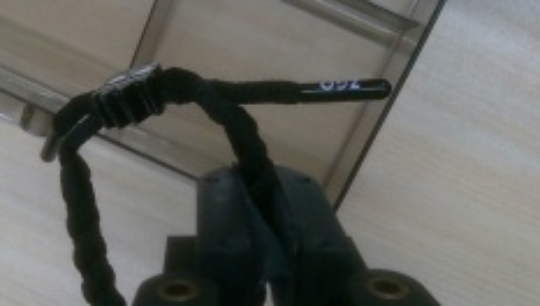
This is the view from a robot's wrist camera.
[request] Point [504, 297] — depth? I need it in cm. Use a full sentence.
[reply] Measured from the camera, point [504, 297] is 18.4 cm away.
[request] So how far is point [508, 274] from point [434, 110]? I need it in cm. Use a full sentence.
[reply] The distance of point [508, 274] from point [434, 110] is about 6.3 cm.
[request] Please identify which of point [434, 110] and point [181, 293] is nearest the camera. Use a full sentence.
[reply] In the comparison between point [434, 110] and point [181, 293], the closer to the camera is point [181, 293].
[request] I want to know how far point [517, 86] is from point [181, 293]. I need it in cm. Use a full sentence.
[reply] Taking depth into account, point [517, 86] and point [181, 293] are 14.3 cm apart.
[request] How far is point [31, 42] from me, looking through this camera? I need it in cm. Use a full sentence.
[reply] Measured from the camera, point [31, 42] is 16.6 cm away.
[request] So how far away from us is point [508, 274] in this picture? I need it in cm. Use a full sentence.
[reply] From where the picture was taken, point [508, 274] is about 18.3 cm away.
